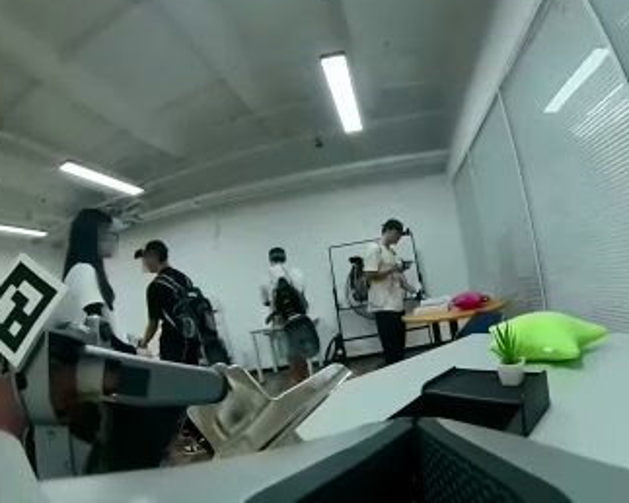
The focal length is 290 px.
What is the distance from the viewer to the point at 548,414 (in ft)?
1.28

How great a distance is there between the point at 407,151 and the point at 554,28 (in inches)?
122.72

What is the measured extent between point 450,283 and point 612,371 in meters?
3.38

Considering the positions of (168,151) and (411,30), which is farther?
(168,151)

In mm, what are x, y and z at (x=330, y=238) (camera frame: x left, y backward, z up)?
(-213, -4275, 181)

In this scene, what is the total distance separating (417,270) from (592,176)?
9.697 feet

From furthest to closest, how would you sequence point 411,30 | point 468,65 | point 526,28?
point 411,30, point 468,65, point 526,28

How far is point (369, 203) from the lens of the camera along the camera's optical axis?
13.783 feet

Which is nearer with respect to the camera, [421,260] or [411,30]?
[411,30]

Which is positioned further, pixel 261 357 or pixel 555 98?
pixel 261 357

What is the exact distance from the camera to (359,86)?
3.37 metres

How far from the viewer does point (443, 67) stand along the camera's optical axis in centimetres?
291.9

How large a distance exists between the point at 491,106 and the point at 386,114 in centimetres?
195.6

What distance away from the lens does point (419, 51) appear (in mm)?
2749

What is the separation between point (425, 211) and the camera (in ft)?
12.88

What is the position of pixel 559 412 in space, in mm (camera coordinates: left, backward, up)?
(-445, -377, -314)

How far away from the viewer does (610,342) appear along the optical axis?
0.57m

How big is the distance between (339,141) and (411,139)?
1.03 metres

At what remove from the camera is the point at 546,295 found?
1.44 metres

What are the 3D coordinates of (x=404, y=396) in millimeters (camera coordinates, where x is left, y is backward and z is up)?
(-222, -715, -395)

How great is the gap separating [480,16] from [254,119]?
118.94 inches

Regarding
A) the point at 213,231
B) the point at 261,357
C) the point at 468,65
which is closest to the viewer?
the point at 468,65

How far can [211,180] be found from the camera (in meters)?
4.92
